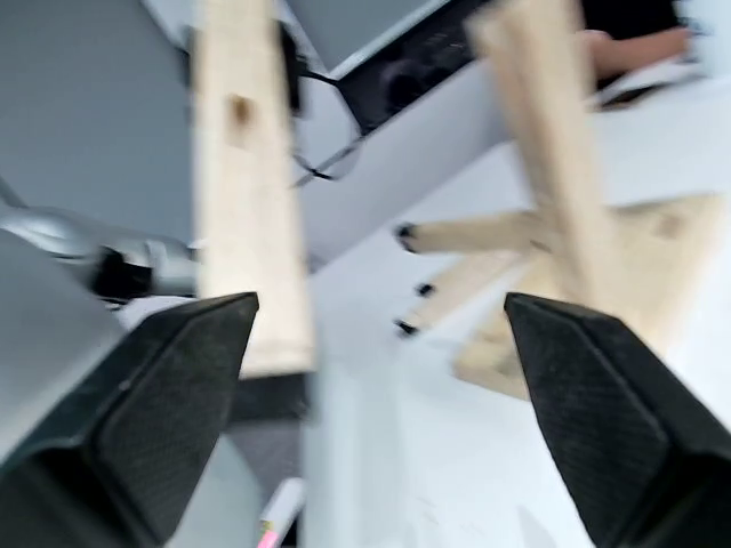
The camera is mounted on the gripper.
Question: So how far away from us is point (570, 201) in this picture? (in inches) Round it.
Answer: About 7 in.

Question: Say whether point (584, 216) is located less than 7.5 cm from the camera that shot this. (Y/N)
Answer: N.

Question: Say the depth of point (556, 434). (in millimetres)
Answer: About 75 mm.

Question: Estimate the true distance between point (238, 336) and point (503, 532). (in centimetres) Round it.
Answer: About 20 cm.

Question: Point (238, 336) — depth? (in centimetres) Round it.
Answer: About 9 cm.

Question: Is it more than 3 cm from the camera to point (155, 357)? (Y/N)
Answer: Y.

